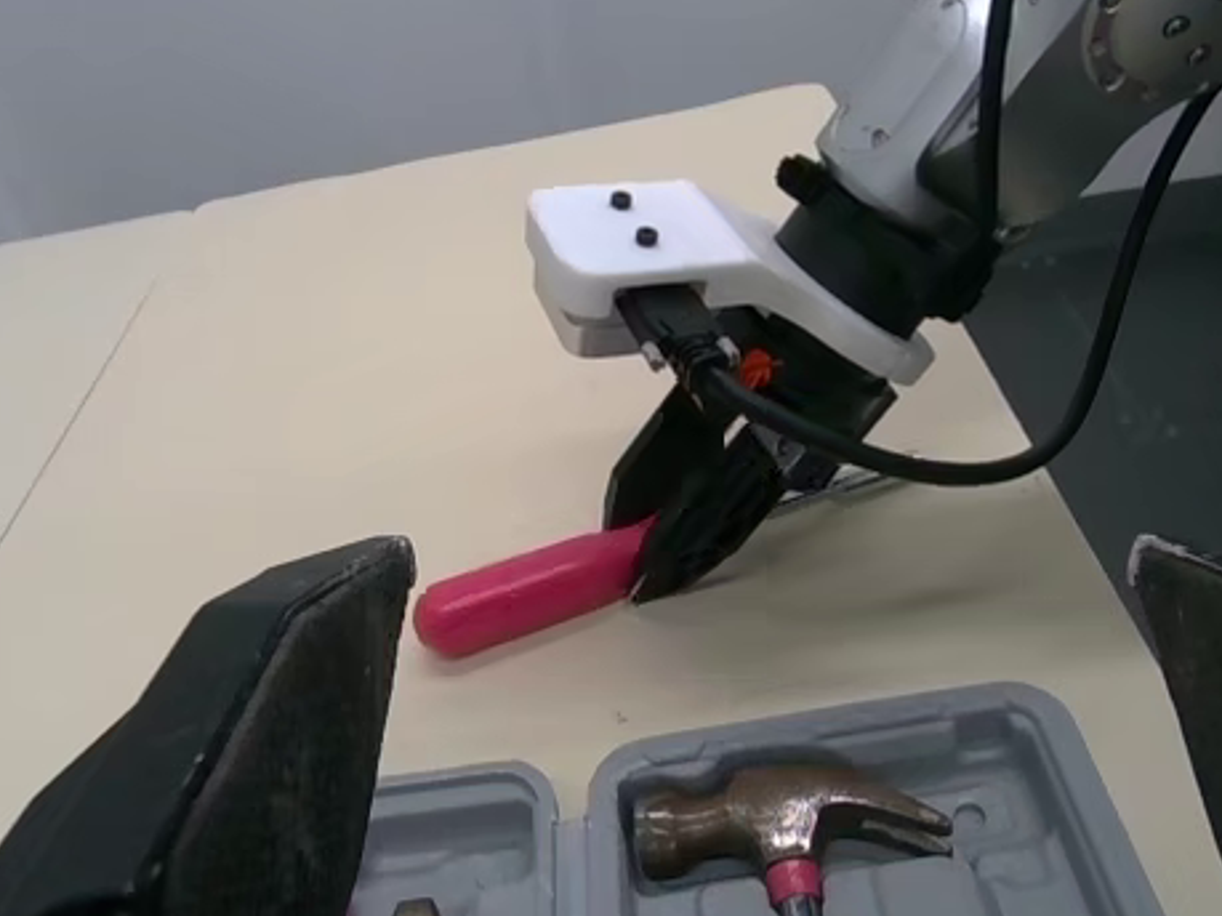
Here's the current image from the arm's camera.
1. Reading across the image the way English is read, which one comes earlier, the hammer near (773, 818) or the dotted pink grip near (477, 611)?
The dotted pink grip.
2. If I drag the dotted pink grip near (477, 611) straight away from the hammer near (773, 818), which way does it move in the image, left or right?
Left.
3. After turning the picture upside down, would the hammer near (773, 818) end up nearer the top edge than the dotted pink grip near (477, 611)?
Yes.
